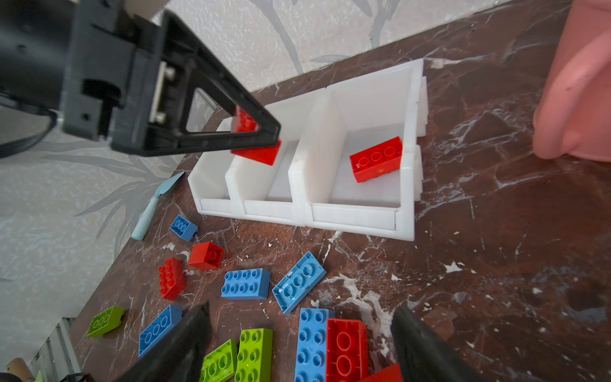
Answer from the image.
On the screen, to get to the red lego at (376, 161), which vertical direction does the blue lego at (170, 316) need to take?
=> up
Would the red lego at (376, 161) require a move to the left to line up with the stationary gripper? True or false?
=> true
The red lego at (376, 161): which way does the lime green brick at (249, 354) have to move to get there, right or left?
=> right
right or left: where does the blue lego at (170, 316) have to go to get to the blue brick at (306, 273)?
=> right
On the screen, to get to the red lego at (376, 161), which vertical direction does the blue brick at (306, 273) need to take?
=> up
